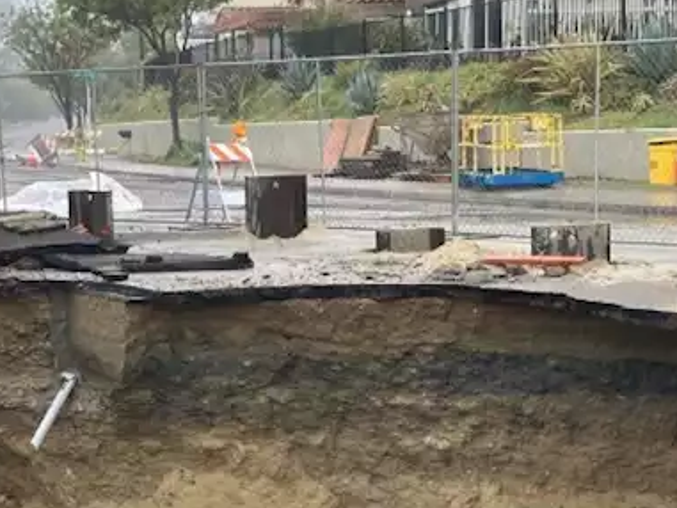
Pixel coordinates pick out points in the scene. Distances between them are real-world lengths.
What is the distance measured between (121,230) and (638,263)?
22.9 ft

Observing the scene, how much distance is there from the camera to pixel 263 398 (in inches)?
441

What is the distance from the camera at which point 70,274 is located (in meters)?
11.6

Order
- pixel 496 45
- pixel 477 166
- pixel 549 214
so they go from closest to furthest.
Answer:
pixel 549 214 < pixel 477 166 < pixel 496 45

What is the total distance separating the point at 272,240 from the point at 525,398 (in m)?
4.19

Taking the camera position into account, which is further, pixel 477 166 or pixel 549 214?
pixel 477 166

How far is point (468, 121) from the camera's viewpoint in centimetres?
2484

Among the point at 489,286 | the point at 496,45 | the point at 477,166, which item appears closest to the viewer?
the point at 489,286

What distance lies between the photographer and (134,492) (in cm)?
1148

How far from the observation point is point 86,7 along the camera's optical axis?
1581 inches

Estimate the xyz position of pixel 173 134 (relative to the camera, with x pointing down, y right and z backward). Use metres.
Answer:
(-2.18, -3.01, -33.21)

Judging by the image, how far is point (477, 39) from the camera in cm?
3694

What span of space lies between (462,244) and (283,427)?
7.47 feet

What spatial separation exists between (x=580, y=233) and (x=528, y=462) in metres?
1.78

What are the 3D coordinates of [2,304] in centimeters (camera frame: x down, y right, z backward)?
(32, -215, -1159)

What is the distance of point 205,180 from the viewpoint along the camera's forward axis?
58.8 feet

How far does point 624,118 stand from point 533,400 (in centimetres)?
1585

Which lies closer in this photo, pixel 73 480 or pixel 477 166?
pixel 73 480

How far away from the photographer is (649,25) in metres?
31.1

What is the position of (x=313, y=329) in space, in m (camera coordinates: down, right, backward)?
(0.45, -0.15, -10.97)

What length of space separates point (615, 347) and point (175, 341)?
2.71 meters

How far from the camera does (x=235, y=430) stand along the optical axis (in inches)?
444

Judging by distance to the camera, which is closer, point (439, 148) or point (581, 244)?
point (581, 244)
